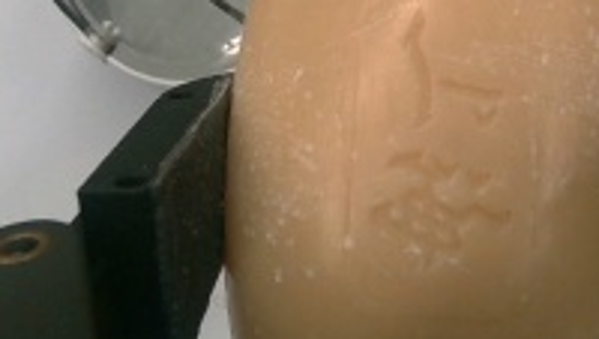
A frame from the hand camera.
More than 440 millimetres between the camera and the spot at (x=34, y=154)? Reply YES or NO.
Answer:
NO.
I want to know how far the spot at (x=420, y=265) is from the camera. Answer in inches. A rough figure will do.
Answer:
Somewhere near 3 inches.
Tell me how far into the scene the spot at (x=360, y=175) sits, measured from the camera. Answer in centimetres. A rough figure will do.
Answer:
8 centimetres from the camera.
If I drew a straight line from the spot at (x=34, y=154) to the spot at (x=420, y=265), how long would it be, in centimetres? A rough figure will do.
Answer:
Around 18 centimetres.
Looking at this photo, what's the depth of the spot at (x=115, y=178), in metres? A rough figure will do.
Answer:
The depth is 0.08 metres.
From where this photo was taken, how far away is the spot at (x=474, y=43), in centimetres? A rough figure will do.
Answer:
Somewhere near 8 centimetres.
